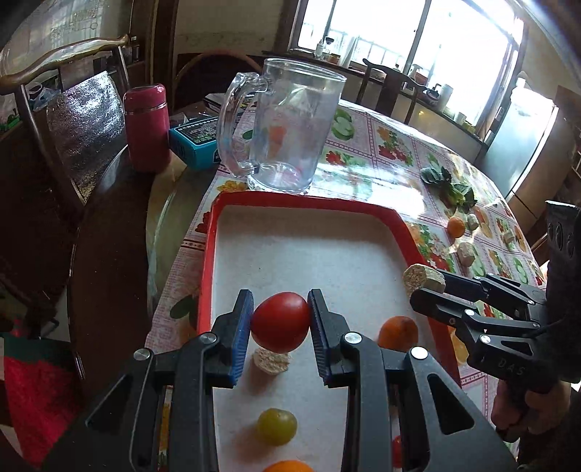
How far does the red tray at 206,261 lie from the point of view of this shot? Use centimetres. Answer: 15.5 centimeters.
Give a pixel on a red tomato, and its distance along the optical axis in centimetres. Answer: 279,322, 10.0 centimeters
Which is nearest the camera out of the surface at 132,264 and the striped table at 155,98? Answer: Not in frame.
